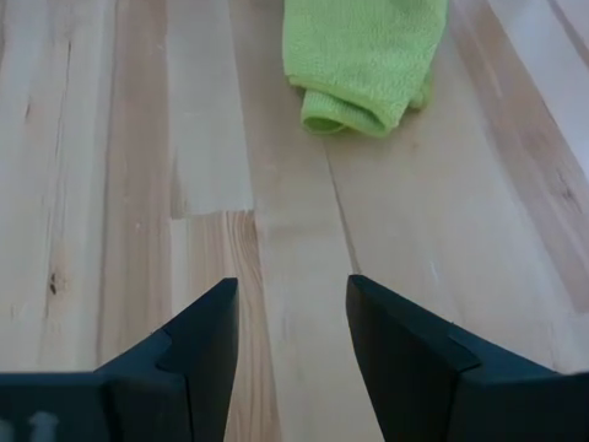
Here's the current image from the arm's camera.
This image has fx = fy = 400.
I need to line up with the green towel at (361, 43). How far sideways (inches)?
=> right 2 in
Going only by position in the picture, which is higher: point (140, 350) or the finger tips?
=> the finger tips
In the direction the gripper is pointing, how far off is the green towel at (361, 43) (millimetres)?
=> ~143 mm
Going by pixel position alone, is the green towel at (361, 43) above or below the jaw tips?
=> above
